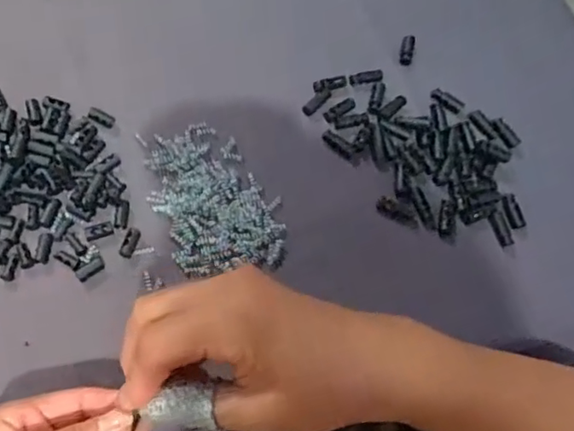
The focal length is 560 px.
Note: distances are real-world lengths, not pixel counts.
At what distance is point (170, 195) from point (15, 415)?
17.4 cm

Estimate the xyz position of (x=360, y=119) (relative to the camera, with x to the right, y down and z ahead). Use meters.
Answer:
(0.053, -0.072, 0.442)

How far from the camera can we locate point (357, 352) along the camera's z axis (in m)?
0.26

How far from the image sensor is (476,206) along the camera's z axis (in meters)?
0.43

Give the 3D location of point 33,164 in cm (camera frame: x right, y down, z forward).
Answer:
(-17.2, -3.5, 36.2)

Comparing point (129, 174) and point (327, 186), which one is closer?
point (129, 174)

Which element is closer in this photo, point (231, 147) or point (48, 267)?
point (48, 267)

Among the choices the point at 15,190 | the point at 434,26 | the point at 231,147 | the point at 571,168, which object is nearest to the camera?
the point at 15,190

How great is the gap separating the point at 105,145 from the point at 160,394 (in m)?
0.20

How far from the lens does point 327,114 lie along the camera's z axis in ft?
1.44

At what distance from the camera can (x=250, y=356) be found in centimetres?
23.2

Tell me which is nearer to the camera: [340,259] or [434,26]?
[340,259]

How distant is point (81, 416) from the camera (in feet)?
0.88

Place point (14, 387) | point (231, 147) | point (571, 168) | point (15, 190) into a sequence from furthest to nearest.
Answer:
1. point (571, 168)
2. point (231, 147)
3. point (15, 190)
4. point (14, 387)

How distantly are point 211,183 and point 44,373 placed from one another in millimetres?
165

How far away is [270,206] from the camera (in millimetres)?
396

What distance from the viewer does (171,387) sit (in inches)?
9.94

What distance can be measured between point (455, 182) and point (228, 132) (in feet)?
0.56

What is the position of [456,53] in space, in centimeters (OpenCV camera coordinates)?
(17.7, -17.3, 64.7)

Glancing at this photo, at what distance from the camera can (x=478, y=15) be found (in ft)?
2.05

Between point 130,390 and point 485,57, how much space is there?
0.53m

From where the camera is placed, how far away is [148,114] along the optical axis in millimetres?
408
